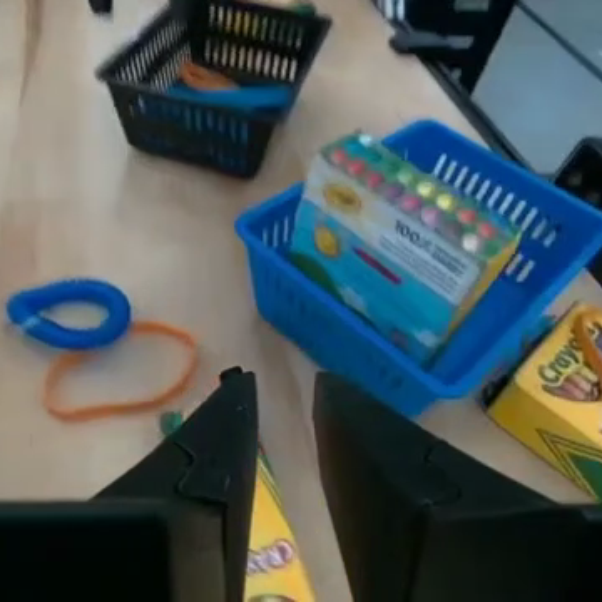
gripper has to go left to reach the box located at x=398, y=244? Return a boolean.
False
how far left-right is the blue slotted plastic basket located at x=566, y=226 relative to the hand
15.3 centimeters right
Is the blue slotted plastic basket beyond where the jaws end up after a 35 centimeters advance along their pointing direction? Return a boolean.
False
